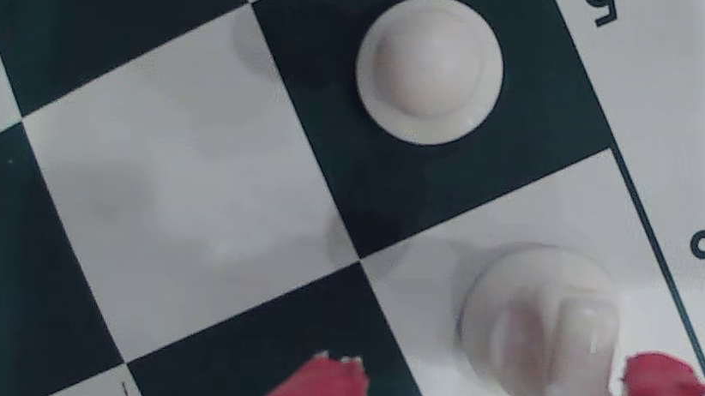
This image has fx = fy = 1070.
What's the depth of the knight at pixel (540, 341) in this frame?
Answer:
It's roughly 4.9 inches from the lens.
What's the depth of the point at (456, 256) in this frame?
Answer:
It's roughly 5.5 inches from the lens.
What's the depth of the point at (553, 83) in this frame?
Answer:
It's roughly 5.4 inches from the lens.
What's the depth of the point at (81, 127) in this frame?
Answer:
It's roughly 5.6 inches from the lens.
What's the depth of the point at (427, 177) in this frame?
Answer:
It's roughly 5.5 inches from the lens.
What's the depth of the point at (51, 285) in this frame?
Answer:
It's roughly 5.7 inches from the lens.
